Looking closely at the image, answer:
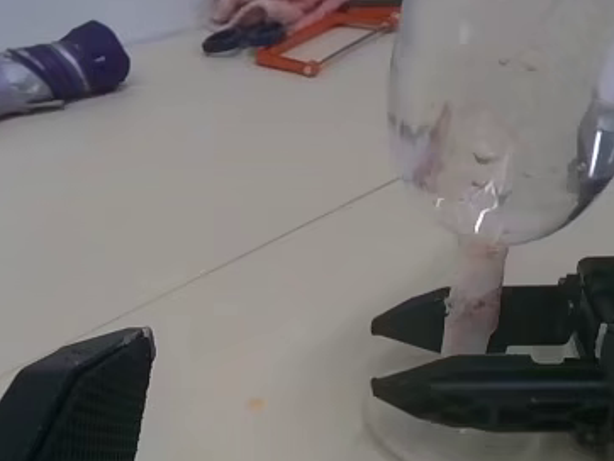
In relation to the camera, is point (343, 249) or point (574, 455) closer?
point (574, 455)

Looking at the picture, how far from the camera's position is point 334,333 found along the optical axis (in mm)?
301

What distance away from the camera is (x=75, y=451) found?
71mm

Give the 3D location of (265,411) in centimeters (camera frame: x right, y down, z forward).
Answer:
(-1.6, 7.1, 25.9)

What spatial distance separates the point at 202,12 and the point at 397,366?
0.561 meters

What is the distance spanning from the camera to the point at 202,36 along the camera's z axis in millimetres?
715

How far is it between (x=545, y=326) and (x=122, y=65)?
1.428ft

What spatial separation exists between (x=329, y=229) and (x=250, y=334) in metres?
0.100

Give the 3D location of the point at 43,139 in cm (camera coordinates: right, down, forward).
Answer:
(-18.9, -6.4, 49.4)

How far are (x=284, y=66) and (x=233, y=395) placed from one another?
0.418 m

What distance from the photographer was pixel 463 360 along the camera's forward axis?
0.211 meters

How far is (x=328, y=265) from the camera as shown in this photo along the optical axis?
0.350m

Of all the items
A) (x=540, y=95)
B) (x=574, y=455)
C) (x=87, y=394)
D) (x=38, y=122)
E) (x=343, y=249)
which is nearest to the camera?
(x=87, y=394)

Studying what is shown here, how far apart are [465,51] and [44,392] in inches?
5.28

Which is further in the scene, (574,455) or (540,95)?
(574,455)

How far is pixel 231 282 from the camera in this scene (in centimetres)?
33.8

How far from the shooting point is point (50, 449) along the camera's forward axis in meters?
0.065

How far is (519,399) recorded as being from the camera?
198mm

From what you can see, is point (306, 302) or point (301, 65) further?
point (301, 65)

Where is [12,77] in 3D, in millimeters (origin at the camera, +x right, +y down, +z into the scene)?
(-218, -113, 514)

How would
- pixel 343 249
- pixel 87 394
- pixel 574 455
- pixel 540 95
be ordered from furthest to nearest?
1. pixel 343 249
2. pixel 574 455
3. pixel 540 95
4. pixel 87 394

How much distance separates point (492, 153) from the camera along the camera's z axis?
176 mm

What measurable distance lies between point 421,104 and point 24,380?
0.440 feet
